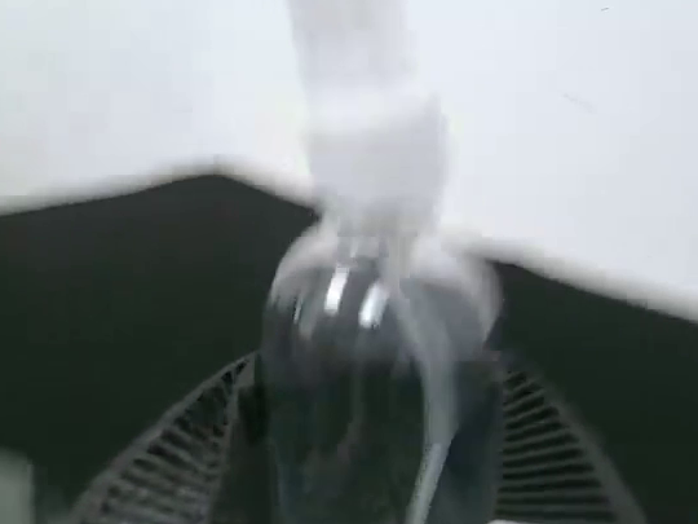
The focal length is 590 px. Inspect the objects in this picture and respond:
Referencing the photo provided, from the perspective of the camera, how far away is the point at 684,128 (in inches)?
11.92

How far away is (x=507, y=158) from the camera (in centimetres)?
36.1

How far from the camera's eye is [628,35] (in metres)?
0.30

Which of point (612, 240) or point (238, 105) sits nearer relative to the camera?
point (612, 240)

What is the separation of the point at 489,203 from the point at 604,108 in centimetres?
8.8

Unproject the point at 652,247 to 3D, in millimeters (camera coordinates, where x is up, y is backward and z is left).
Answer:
(8, -335, -169)

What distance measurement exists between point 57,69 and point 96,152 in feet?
0.29

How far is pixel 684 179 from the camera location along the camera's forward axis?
31.2cm

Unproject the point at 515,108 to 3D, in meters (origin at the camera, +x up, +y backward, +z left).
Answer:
(0.089, -0.347, -0.096)

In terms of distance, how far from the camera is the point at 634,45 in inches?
11.86

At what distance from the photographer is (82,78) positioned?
1.899ft

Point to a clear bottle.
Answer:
(363,318)

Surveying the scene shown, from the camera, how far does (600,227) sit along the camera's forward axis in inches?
13.63

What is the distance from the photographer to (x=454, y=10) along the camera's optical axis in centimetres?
34.4

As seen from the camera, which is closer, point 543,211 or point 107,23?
point 543,211

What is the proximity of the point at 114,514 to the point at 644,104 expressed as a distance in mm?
313

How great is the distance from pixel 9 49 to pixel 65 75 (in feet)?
0.30
